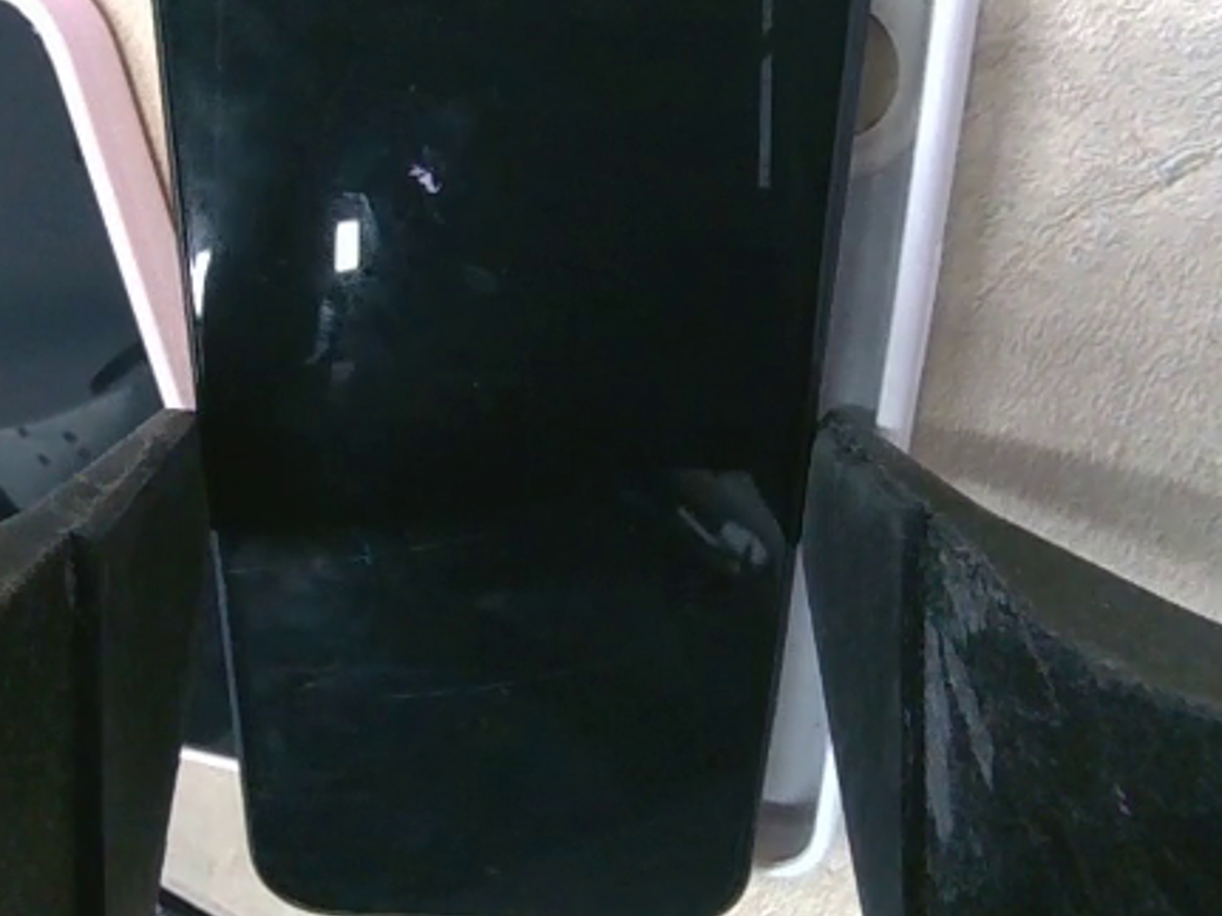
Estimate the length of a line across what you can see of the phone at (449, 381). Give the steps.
Actual span ~ 7.0 cm
Opposite edges: (196, 375), (817, 392)
Span in the image = sqrt((817 - 196)**2 + (392 - 375)**2) = 621 px
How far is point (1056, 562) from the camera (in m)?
0.097
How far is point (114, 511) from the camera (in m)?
0.110
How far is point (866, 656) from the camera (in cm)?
12.0
